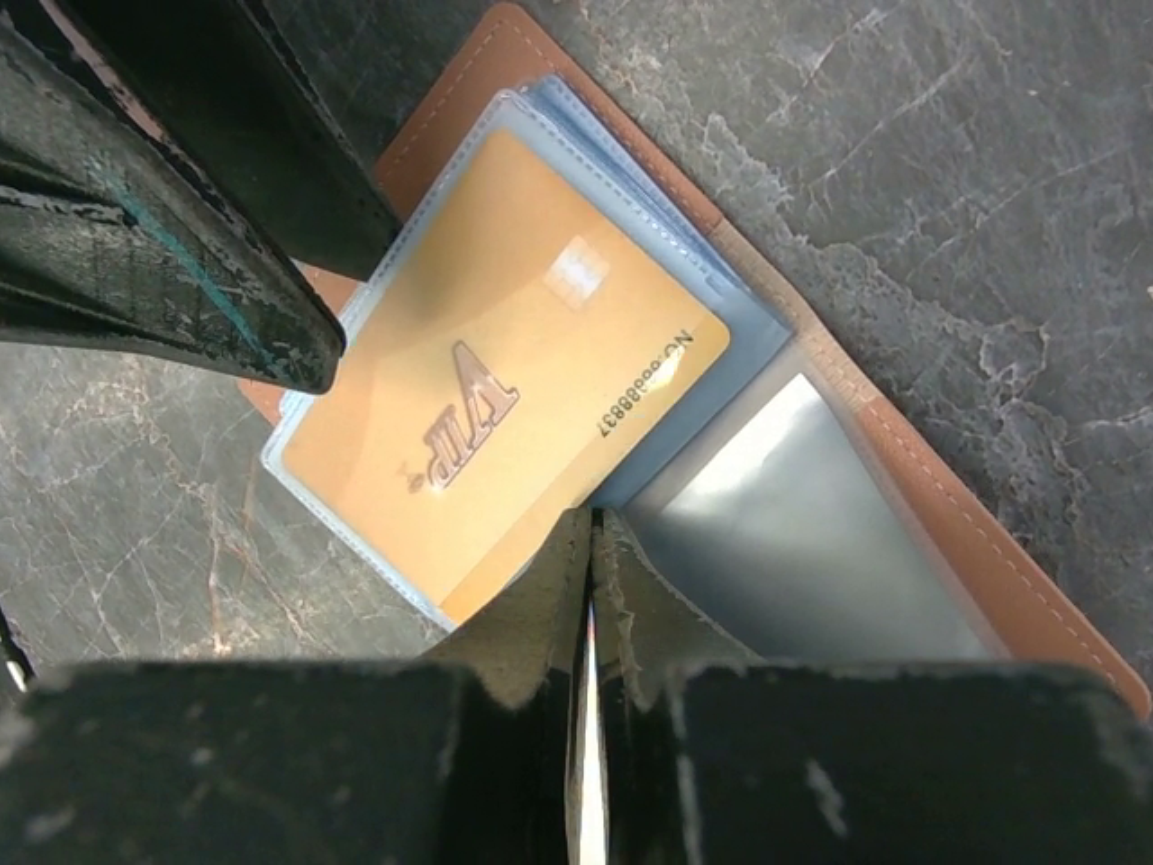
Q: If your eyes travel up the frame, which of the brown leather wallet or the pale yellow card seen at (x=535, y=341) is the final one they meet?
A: the brown leather wallet
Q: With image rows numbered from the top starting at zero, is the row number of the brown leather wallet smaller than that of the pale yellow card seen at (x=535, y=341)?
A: yes
